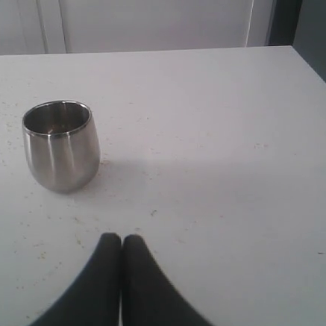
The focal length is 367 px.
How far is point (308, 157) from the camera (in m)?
0.41
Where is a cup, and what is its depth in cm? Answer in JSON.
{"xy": [61, 149], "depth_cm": 35.3}
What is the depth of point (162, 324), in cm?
6.9
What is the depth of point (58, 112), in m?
0.40
